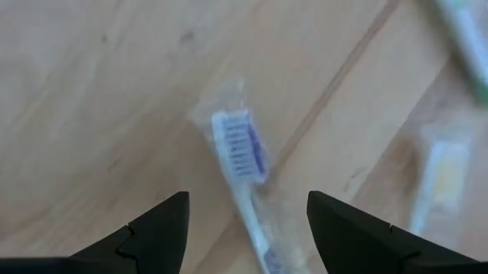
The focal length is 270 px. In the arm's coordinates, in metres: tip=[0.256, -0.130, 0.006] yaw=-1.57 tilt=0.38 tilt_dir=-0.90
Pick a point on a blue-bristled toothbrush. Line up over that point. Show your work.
Blue-bristled toothbrush: pixel (238, 143)
Going straight down, the gripper lands at: (239, 194)
Error right in the picture ≈ -0.002 m
Error up in the picture ≈ 0.023 m
Picture right, in the arm's axes = (cos(yaw), sin(yaw)) = (cos(-1.57), sin(-1.57)) = (0.001, -1.000)
Picture up, in the arm's axes = (-sin(yaw), cos(yaw)) = (1.000, 0.001)
Move = error right × picture right + error up × picture up = -0.002 × (0.001, -1.000) + 0.023 × (1.000, 0.001) = (0.023, 0.002) m
Target = tip + move = (0.256, -0.130) + (0.023, 0.002) = (0.279, -0.128) m
Length of the move = √(0.023² + 0.002²) = 0.023 m
Lined up to begin with (within 0.02 m)? 0.023 ≥ 0.02, so no
